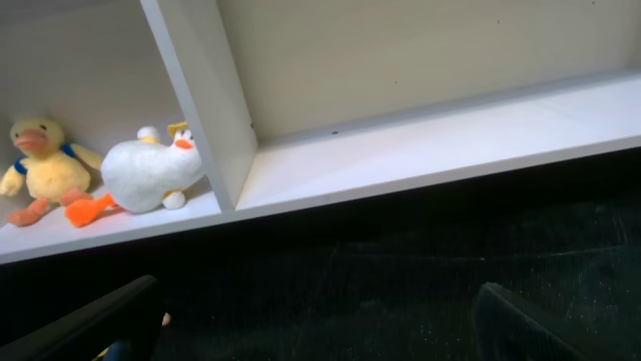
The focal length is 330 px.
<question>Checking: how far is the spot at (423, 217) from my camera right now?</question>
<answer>15 inches.</answer>
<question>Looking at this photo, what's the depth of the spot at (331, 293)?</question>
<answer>13 inches.</answer>
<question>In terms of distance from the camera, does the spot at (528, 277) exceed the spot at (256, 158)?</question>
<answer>No.</answer>
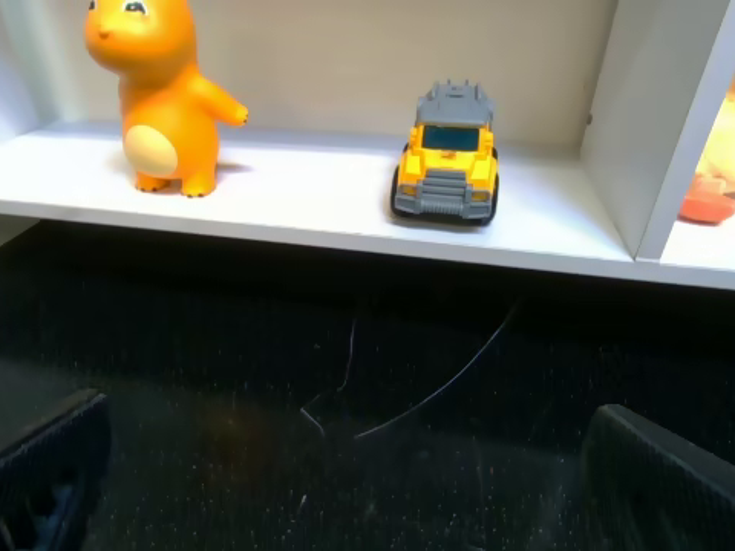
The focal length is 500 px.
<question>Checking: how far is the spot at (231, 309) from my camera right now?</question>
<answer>15 inches.</answer>
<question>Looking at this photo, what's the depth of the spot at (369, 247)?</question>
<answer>12 inches.</answer>
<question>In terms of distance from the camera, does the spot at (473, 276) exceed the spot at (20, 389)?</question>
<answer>Yes.</answer>
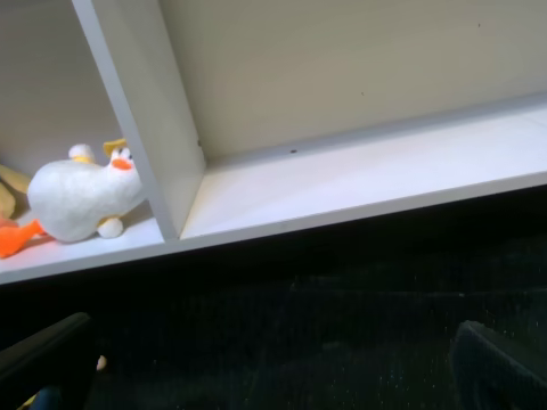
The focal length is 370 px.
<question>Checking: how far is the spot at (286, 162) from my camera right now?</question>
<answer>17 inches.</answer>
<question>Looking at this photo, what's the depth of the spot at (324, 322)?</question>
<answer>13 inches.</answer>
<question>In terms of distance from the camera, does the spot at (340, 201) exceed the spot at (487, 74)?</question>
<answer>No.</answer>
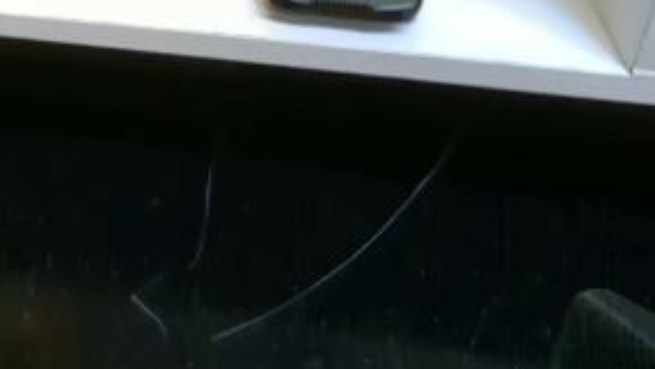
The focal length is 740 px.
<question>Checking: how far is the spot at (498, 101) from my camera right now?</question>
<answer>17 inches.</answer>
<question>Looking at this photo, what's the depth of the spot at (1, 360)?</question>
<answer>11 inches.</answer>
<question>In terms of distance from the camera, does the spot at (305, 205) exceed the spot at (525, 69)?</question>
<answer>Yes.</answer>
